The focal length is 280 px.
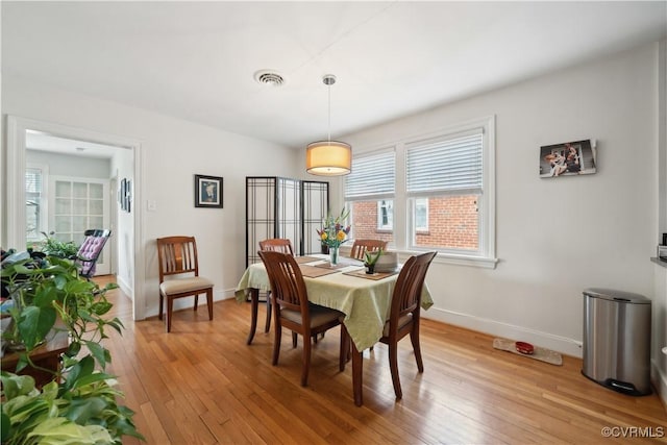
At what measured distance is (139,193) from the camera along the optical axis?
10.6ft

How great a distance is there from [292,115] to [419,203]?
75.3 inches

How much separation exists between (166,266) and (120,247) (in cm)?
236

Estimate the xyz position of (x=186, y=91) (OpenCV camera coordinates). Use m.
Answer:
(-1.48, -1.31, 2.76)

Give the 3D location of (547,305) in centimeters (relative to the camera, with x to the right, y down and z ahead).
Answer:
(191, 74, 246)

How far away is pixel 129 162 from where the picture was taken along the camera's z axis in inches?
154

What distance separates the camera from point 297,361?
2307 mm

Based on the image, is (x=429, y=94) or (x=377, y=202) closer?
(x=429, y=94)

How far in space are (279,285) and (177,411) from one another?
3.19 ft

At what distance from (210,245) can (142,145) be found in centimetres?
147

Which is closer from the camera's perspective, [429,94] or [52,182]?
[429,94]

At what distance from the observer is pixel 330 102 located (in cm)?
304

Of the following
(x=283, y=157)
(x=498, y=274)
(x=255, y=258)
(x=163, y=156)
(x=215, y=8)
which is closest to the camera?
(x=215, y=8)

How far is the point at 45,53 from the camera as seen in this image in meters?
2.13

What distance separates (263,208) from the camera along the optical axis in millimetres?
4109

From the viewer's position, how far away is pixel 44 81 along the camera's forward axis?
256cm

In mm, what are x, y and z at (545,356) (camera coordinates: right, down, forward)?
(1793, 1136, 2332)

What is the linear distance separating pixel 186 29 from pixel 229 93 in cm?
93

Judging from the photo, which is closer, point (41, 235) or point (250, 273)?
point (250, 273)

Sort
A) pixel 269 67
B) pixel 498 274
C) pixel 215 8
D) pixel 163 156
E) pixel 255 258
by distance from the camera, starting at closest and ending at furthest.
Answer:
pixel 215 8, pixel 269 67, pixel 498 274, pixel 163 156, pixel 255 258

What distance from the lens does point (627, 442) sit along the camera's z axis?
58.2 inches

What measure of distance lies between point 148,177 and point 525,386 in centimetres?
416

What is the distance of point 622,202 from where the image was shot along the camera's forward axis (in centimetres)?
213
